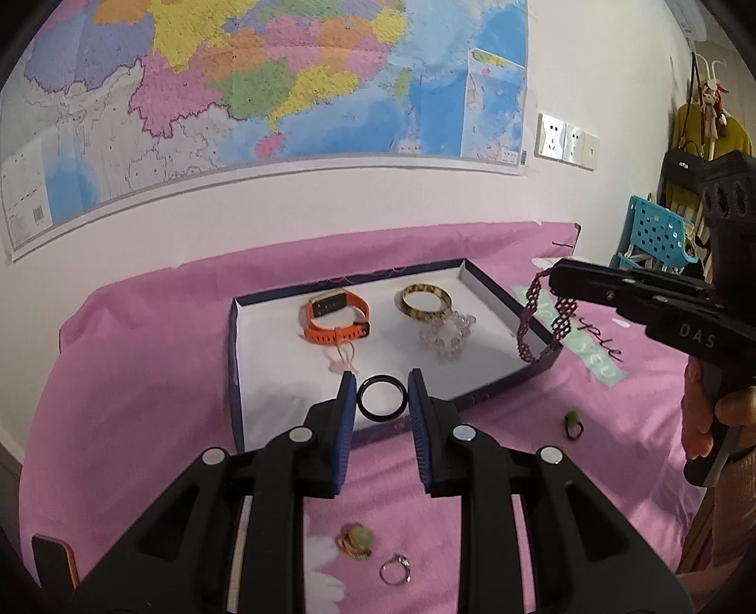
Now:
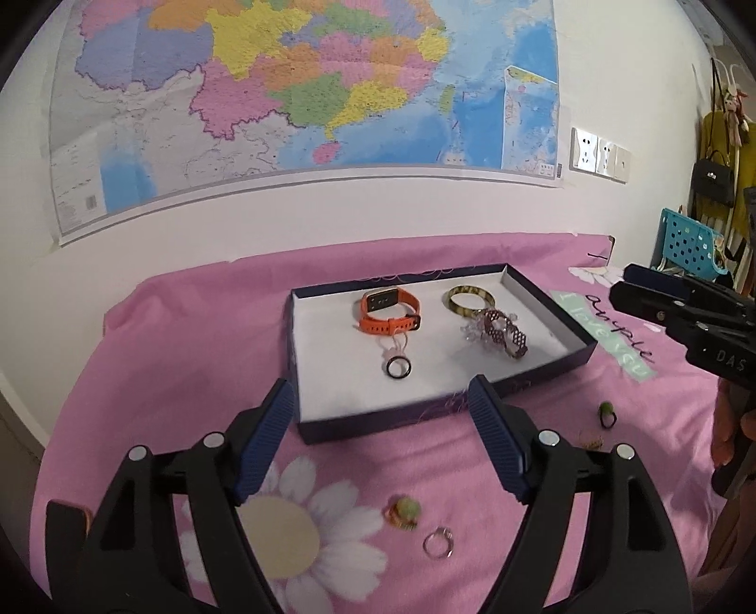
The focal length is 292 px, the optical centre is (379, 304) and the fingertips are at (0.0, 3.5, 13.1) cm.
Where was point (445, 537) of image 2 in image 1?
[401, 564]
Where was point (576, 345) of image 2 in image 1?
[538, 346]
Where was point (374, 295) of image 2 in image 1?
[320, 301]
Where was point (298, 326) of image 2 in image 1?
[241, 337]
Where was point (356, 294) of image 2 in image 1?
[302, 298]
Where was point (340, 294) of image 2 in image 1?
[285, 299]
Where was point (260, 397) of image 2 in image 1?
[205, 415]
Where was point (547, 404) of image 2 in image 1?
[507, 416]
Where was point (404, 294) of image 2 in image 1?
[352, 297]
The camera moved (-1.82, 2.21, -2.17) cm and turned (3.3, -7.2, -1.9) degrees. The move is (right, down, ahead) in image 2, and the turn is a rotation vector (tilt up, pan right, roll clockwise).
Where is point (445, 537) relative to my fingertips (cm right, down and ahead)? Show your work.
Same point in image 1: (401, 564)
Lens distortion: too large to triangulate
Depth ~ 13.5 cm
Right of the camera ~ 4.1 cm
Down from the camera ~ 14.5 cm
Offset = (right, down, depth) - fingertips = (4.1, 14.5, 13.5) - (0.0, 3.5, 13.1) = (4.1, 11.0, 0.4) cm
Would closing now pinch that exact spot? no
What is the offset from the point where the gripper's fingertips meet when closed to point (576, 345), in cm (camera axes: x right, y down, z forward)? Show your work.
Same point in image 1: (538, 346)
Lens distortion: large, but it has little effect on this depth
Corrected for the turn = (538, 346) rotated by (-3.3, 7.2, 1.9) degrees = (590, 374)
Shift in y = 374 - 345 = 29 px
Pixels from centre = 374 - 304 = 70 px
Depth = (focal length * move down - pixels from centre * move ahead) / shift = (292 * 2.21 - 70 * (-2.17)) / 29 = (645.32 - (-151.9)) / 29 = 797.22 / 29 = 27.5 cm
Right of the camera ~ 22.4 cm
Down from the camera ~ 4.6 cm
Offset = (right, down, depth) - fingertips = (22.4, 4.6, 27.5) - (0.0, 3.5, 13.1) = (22.4, 1.1, 14.4) cm
Would closing now pinch that exact spot? no
